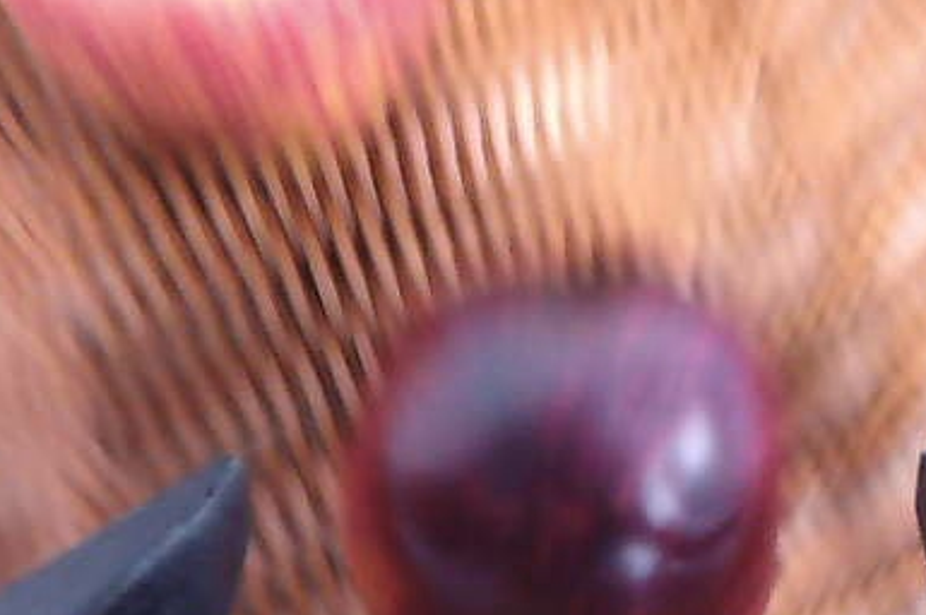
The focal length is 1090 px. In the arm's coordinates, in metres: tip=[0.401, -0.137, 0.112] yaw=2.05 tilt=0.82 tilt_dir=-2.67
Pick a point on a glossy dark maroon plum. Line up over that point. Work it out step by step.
Glossy dark maroon plum: at (561, 472)
Where the gripper would land: (596, 495)
Error right in the picture ≈ -0.004 m
Error up in the picture ≈ 0.003 m
Picture right, in the arm's axes = (cos(yaw), sin(yaw)) = (cos(2.05), sin(2.05)) = (-0.461, 0.887)
Picture up, in the arm's axes = (-sin(yaw), cos(yaw)) = (-0.887, -0.461)
Move = error right * picture right + error up * picture up = -0.004 * (-0.461, 0.887) + 0.003 * (-0.887, -0.461) = (-0.001, -0.005) m
New position = tip + move = (0.401, -0.137) + (-0.001, -0.005) = (0.400, -0.142) m
Distance to move = sqrt((-0.001)^2 + (-0.005)^2) = 0.005 m
Lined up already (within 0.02 m)? 0.005 < 0.02, so yes
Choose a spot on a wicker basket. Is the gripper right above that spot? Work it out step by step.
Wicker basket: at (862, 99)
Where the gripper would land: (596, 495)
Error right in the picture ≈ 0.047 m
Error up in the picture ≈ 0.076 m
Picture right, in the arm's axes = (cos(yaw), sin(yaw)) = (cos(2.05), sin(2.05)) = (-0.461, 0.887)
Picture up, in the arm's axes = (-sin(yaw), cos(yaw)) = (-0.887, -0.461)
Move = error right * picture right + error up * picture up = 0.047 * (-0.461, 0.887) + 0.076 * (-0.887, -0.461) = (-0.089, 0.007) m
New position = tip + move = (0.401, -0.137) + (-0.089, 0.007) = (0.312, -0.130) m
Distance to move = sqrt((-0.089)^2 + 0.007^2) = 0.089 m
Lined up (within 0.02 m)? 0.089 >= 0.02, so no
